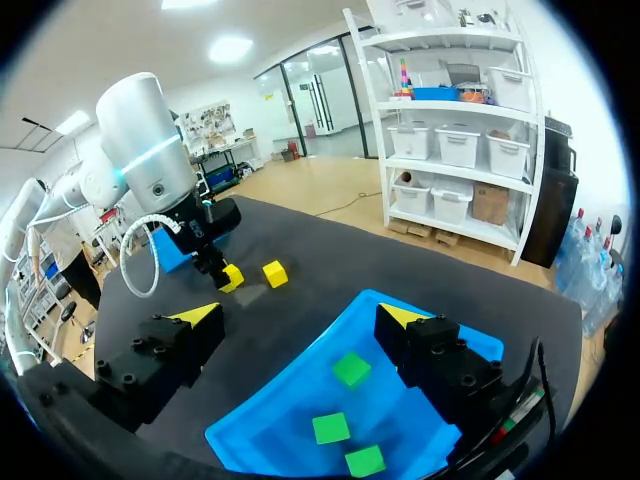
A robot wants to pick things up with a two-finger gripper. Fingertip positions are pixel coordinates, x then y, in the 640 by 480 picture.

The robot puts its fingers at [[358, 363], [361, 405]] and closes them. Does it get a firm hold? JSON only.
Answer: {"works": false, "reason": "finger_hits_object"}

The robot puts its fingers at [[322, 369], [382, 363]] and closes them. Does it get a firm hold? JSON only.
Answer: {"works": false, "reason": "blocked"}

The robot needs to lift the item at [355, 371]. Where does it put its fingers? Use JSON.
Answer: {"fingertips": [[344, 396], [369, 359]]}

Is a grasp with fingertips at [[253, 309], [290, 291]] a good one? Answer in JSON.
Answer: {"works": false, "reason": "misses"}

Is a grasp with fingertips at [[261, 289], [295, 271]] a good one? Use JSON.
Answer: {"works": true}

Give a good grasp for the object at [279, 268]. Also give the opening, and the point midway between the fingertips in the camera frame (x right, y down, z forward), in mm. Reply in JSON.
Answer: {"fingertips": [[263, 284], [289, 270]], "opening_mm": 53, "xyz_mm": [-54, 78, 365]}

